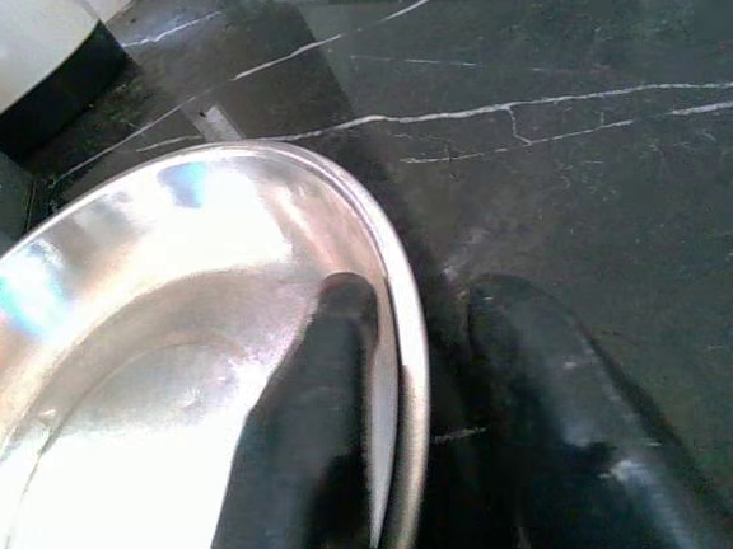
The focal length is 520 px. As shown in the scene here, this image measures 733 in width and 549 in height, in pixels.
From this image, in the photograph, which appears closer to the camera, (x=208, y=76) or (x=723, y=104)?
(x=723, y=104)

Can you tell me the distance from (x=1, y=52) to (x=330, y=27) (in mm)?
231

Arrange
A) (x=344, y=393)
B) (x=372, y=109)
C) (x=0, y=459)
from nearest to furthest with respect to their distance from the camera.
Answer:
(x=344, y=393)
(x=0, y=459)
(x=372, y=109)

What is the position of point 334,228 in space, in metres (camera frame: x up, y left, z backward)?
(0.012, 0.008, -0.127)

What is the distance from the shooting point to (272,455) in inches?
2.24

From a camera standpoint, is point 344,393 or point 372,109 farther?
point 372,109

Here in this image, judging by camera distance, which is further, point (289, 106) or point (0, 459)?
point (289, 106)

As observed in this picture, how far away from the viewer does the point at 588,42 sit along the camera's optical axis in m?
0.169

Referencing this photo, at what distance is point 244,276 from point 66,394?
71mm

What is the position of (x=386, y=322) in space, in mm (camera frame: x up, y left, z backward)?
(-9, -4, -95)

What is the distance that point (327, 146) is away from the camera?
198 mm

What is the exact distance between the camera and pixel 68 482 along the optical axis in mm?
141

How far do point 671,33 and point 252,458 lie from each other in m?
0.174

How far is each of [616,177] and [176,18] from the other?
0.397 m

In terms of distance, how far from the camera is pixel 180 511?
0.119m

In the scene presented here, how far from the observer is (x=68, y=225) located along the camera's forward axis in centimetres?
17.3

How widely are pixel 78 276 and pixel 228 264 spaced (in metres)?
0.060

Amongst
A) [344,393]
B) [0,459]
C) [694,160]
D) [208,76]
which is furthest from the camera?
[208,76]

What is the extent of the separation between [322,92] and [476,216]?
11.8cm

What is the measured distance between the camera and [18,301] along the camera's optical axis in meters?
0.173

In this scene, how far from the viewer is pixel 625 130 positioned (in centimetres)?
14.0

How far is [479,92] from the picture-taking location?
178 mm

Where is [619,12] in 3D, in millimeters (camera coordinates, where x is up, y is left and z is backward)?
(91, -87, -171)
